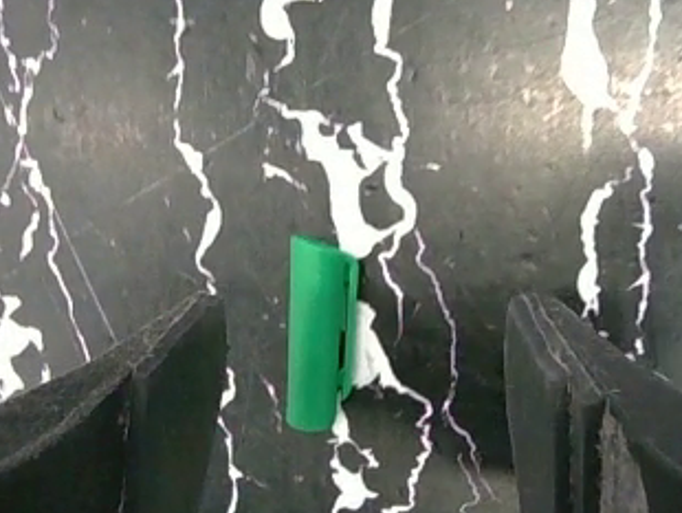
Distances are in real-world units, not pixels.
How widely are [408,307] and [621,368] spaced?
0.090 m

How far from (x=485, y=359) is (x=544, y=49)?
0.067 m

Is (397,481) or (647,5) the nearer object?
(647,5)

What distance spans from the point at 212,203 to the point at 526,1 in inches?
3.33

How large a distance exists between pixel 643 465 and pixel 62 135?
17.8 centimetres

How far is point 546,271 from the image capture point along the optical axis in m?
0.180

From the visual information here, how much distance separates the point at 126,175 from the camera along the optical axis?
0.211 meters

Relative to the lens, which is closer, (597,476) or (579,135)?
(597,476)

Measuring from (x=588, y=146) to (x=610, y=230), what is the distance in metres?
0.018

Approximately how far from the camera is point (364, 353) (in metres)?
0.195

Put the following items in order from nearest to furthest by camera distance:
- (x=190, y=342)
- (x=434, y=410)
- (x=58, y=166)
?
(x=190, y=342)
(x=434, y=410)
(x=58, y=166)

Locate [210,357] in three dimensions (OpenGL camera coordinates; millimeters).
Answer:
(-20, -16, -138)

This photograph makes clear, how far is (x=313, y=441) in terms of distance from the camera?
0.660 ft

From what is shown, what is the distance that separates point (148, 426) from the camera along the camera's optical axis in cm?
10.3

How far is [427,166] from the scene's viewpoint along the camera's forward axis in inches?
7.33

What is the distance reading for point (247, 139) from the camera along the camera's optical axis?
200mm

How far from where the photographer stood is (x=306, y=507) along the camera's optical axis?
20.3 centimetres

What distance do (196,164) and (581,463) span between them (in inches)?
5.35

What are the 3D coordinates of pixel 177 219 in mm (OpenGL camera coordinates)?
(-38, 9, -208)

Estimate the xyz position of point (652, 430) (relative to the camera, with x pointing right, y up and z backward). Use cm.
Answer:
(3.0, -1.7, -8.3)

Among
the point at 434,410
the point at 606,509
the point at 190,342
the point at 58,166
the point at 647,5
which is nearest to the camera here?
the point at 606,509

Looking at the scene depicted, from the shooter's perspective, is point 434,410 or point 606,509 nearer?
point 606,509

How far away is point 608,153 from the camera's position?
17.3 centimetres
